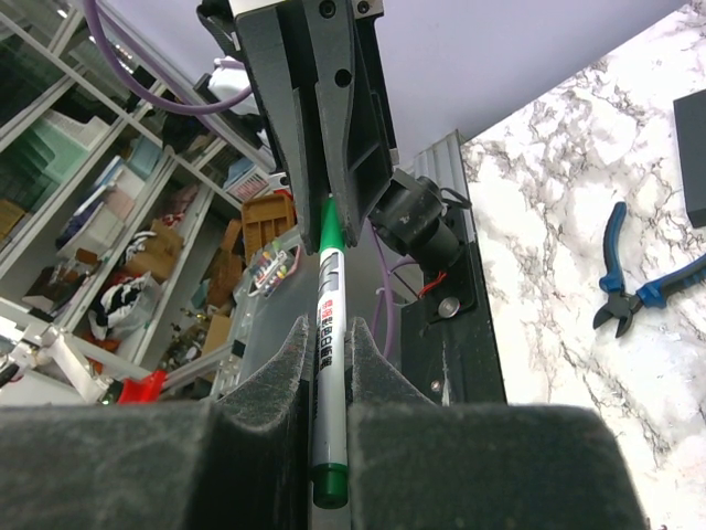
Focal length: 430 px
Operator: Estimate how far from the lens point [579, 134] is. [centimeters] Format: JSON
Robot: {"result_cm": 56.3}
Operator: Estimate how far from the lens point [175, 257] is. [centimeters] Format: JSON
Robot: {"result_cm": 237.8}
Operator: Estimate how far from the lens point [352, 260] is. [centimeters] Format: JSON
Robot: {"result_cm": 76.6}
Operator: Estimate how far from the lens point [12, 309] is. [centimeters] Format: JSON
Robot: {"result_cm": 179.0}
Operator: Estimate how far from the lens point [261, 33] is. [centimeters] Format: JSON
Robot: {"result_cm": 19.8}
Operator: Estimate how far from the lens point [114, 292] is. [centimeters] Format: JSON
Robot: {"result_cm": 200.8}
